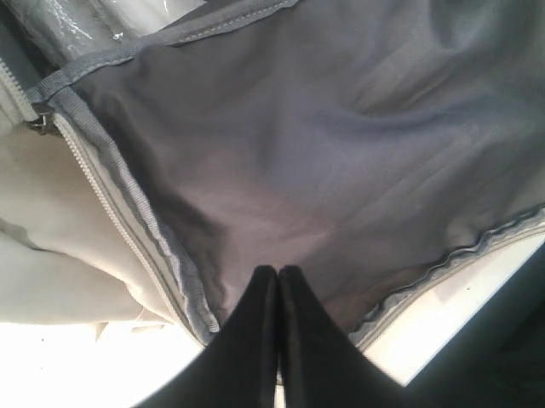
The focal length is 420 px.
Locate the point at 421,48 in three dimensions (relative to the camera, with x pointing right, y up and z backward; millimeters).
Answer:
(85, 78, -240)

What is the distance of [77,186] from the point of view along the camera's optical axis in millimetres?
184

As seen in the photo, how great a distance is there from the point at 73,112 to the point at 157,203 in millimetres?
50

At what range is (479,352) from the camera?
0.292 meters

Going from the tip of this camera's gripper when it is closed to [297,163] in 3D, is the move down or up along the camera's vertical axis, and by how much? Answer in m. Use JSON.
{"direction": "up", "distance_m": 0.043}

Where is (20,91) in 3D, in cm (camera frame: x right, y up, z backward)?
(-8.4, 3.2, -14.3)

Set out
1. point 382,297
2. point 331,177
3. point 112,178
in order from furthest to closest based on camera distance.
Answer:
point 382,297 > point 331,177 > point 112,178

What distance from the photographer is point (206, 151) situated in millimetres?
192

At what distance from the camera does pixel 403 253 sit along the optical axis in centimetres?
25.3

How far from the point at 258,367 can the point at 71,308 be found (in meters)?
0.134

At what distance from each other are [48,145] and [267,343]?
0.487ft

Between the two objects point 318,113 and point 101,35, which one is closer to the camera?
point 318,113

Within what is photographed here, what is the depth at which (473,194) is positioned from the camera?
0.258 m

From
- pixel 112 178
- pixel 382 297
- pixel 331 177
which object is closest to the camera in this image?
pixel 112 178

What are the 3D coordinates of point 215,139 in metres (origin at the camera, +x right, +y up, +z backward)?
(-0.026, 0.021, -0.195)

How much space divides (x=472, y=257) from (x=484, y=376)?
89 millimetres

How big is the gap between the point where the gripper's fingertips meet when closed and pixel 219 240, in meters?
0.088

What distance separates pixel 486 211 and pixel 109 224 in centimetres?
22.7

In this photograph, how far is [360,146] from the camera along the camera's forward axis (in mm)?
219

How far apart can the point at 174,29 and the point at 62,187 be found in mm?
88

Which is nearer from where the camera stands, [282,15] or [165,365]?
[282,15]

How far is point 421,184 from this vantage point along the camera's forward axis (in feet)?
0.750

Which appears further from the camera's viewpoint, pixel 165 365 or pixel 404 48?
pixel 165 365

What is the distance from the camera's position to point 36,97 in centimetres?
16.5

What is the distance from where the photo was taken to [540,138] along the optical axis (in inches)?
10.35

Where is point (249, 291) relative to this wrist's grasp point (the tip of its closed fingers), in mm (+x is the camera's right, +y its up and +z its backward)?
(-7, 7, 20)

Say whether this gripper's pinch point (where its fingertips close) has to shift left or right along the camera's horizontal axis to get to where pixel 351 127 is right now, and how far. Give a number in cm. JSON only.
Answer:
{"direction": "right", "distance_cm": 4.1}
